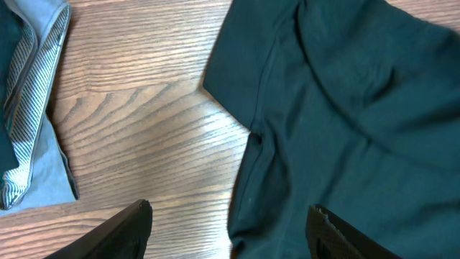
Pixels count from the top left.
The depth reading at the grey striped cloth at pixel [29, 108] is 204 mm.
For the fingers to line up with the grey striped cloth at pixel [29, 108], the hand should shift 178 mm left.
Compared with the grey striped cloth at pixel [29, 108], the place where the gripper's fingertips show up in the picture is lower.
